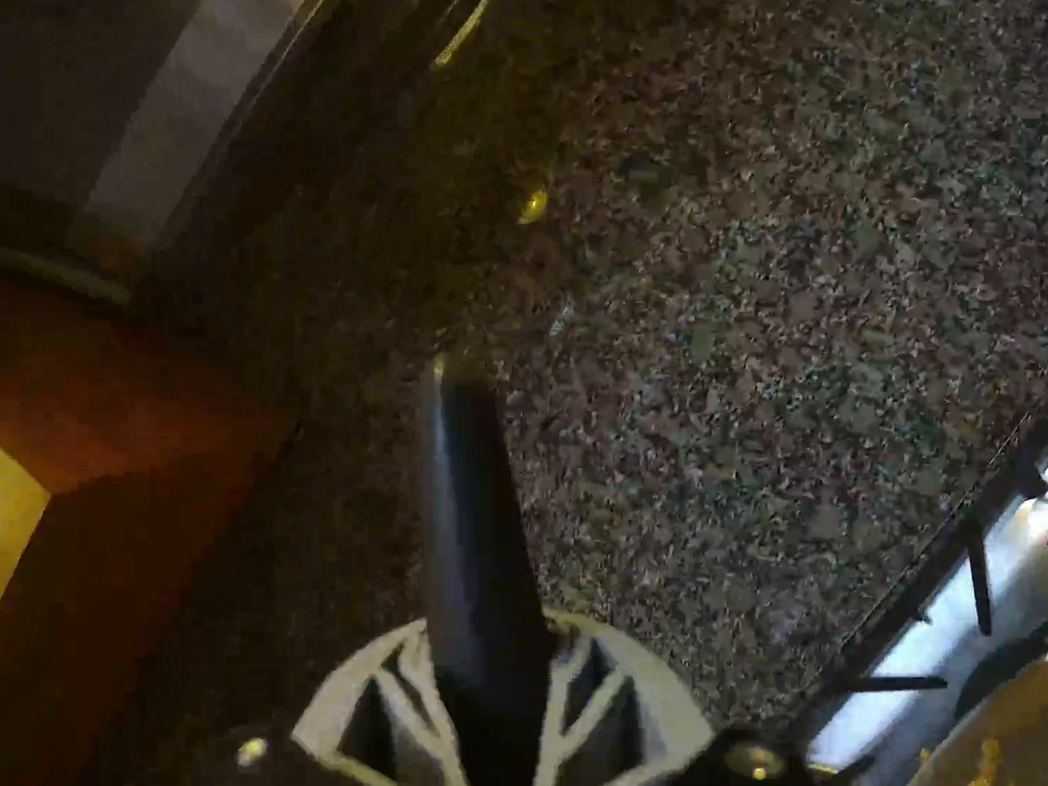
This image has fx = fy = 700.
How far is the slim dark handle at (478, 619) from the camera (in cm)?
10.3
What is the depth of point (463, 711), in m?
0.097
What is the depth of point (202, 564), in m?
0.564
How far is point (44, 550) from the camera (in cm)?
30.3
